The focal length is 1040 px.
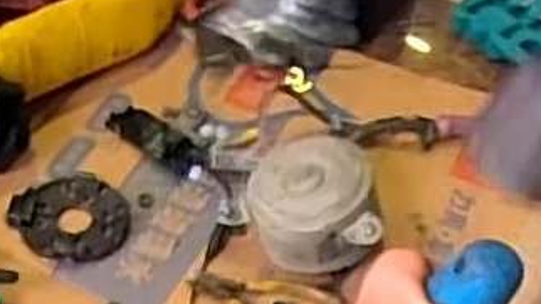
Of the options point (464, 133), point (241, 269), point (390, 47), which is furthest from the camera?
point (390, 47)

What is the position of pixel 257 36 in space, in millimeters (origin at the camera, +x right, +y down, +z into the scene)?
(-13, -113, 1024)

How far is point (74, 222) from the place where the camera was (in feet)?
2.844

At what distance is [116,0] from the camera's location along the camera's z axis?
0.960m

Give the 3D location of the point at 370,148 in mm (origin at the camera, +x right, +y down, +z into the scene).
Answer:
(90, -3, 944)

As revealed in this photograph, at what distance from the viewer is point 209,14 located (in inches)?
41.96

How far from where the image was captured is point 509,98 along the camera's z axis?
33.0 cm

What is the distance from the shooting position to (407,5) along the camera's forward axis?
1152mm

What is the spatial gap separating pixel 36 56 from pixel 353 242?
32.9 centimetres

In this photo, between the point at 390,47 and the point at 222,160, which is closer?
the point at 222,160

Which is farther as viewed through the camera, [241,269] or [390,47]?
[390,47]

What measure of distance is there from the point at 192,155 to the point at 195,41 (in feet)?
0.528

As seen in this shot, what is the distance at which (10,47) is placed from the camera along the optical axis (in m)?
0.889

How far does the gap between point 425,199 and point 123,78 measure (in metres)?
0.312

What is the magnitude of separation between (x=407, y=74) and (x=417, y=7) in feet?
0.520

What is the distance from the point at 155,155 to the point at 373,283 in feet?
1.785

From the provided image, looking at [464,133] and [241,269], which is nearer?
[241,269]

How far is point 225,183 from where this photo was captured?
0.893m

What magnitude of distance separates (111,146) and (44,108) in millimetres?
83

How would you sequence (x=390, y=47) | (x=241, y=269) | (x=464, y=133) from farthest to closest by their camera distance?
(x=390, y=47), (x=464, y=133), (x=241, y=269)

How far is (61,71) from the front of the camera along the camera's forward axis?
0.941 metres

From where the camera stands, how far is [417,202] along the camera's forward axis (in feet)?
3.001

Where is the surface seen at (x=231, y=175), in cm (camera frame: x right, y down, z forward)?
(-3.5, 2.1, 90.6)
